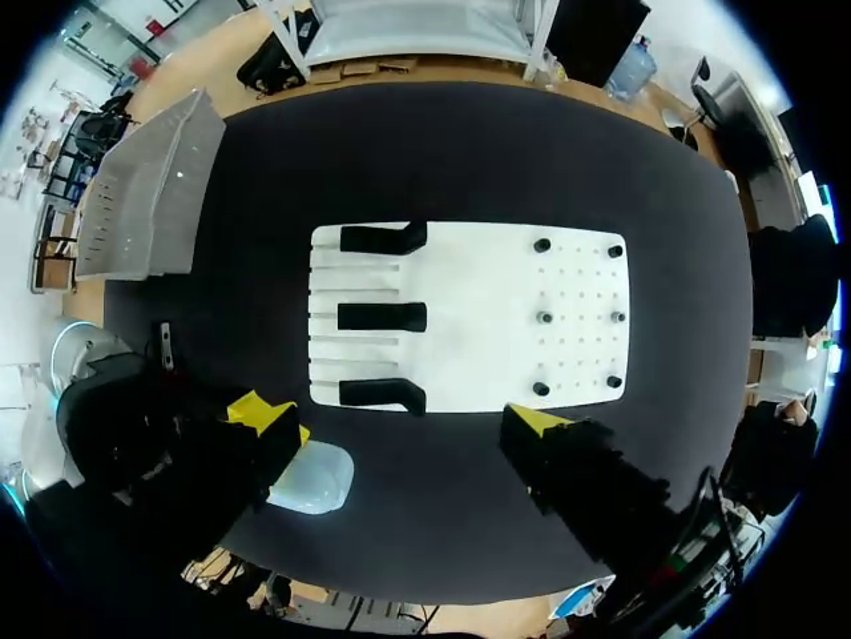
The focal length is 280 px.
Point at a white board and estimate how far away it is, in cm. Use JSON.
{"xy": [486, 286], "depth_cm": 22.1}
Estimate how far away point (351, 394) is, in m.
0.204
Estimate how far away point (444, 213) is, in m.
0.230
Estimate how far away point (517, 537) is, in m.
0.218
